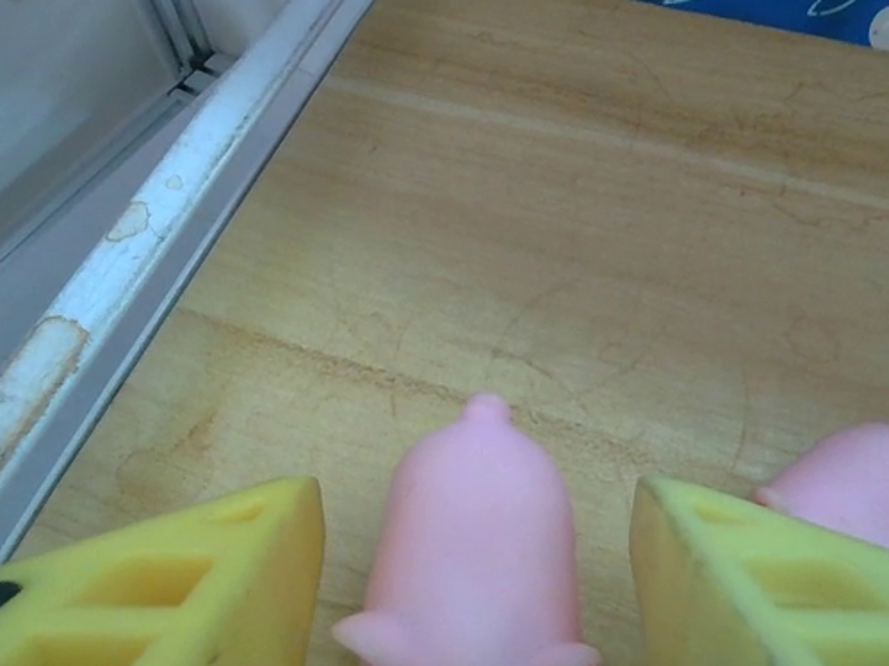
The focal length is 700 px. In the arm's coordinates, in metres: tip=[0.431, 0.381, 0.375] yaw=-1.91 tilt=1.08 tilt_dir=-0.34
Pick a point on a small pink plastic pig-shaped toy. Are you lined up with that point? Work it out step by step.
Small pink plastic pig-shaped toy: pixel (474, 588)
Where the gripper would land if lowered vertically: (478, 510)
Error right in the image ≈ 0.000 m
Error up in the image ≈ -0.012 m
Image right, in the arm's axes = (cos(yaw), sin(yaw)) = (cos(-1.91), sin(-1.91)) = (-0.333, -0.943)
Image up, in the arm's axes = (-sin(yaw), cos(yaw)) = (0.943, -0.333)
Move = error right * image right + error up * image up = 0.000 * (-0.333, -0.943) + (-0.012) * (0.943, -0.333) = (-0.011, 0.004) m
New position = tip + move = (0.431, 0.381) + (-0.011, 0.004) = (0.420, 0.385) m
Length of the move = sqrt((-0.011)^2 + 0.004^2) = 0.012 m
Lined up (within 0.02 m)? 0.012 < 0.02, so yes
